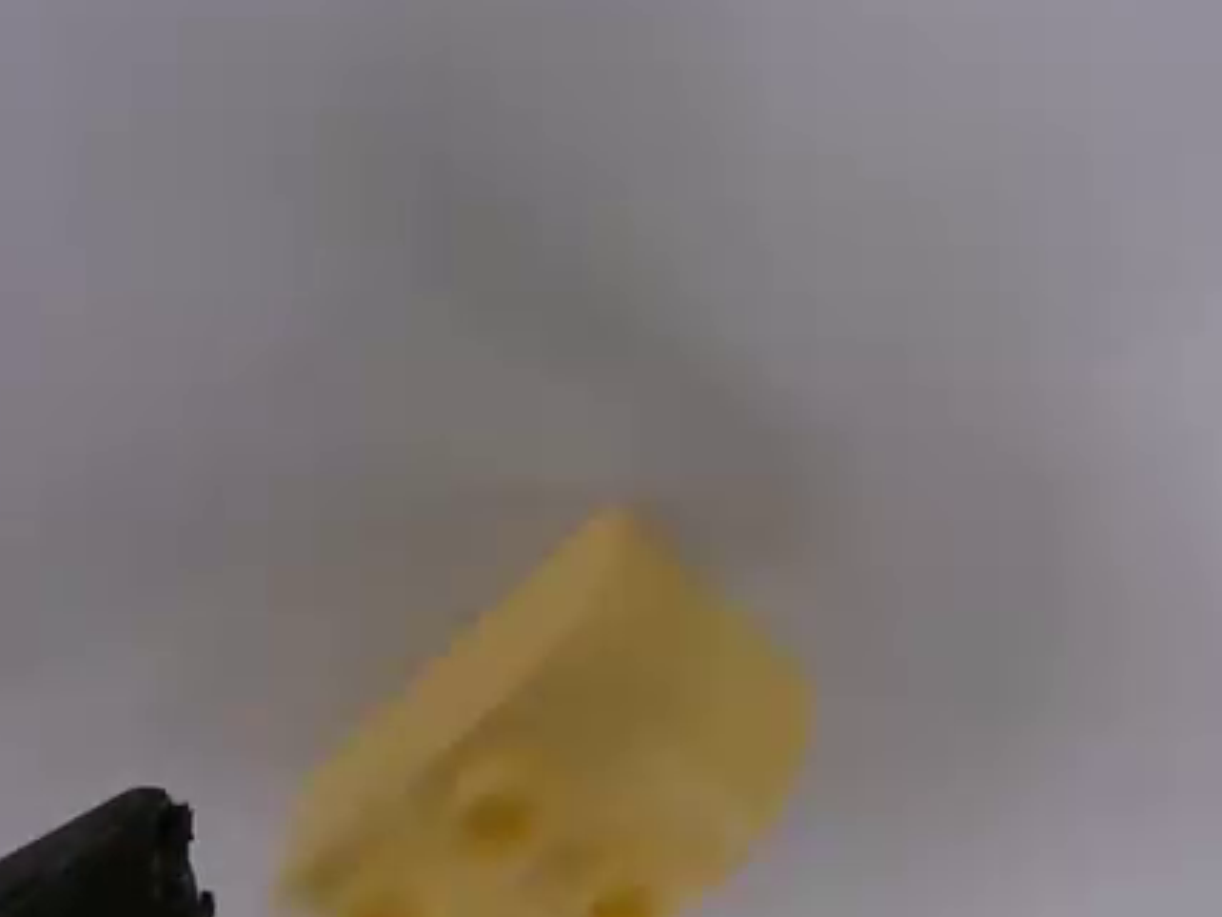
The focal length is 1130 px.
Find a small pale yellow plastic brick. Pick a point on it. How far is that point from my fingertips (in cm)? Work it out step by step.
Where the fingertips would meet: at (736, 852), depth ≈ 9.5 cm
Small pale yellow plastic brick: at (595, 755), depth ≈ 10.2 cm
Ahead = object depth − fingertip depth = 10.2 − 9.5 = 0.7 cm
Right of the fingertips ≈ -1.3 cm
Down from the fingertips ≈ -0.6 cm
Total distance = √(ahead² + right² + down²) = √(0.7² + (-1.3)² + (-0.6)²) = 1.6 cm
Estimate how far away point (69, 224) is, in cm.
9.8
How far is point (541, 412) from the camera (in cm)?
11.0
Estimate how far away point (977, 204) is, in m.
0.109
